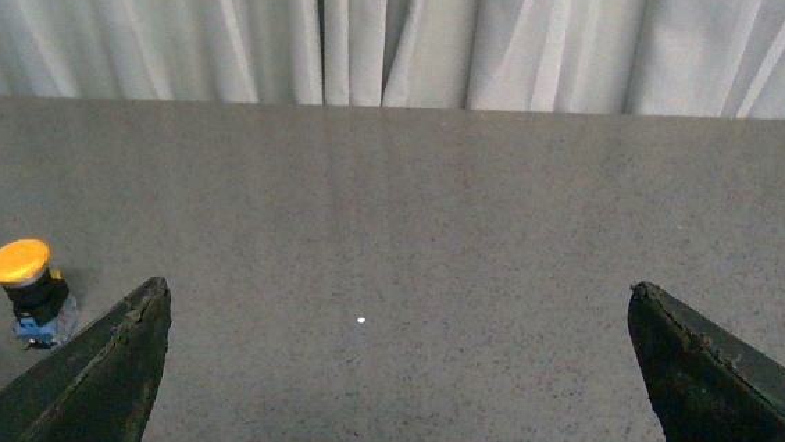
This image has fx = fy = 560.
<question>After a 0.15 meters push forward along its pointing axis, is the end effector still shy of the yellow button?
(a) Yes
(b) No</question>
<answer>a</answer>
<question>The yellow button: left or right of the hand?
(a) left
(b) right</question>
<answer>a</answer>
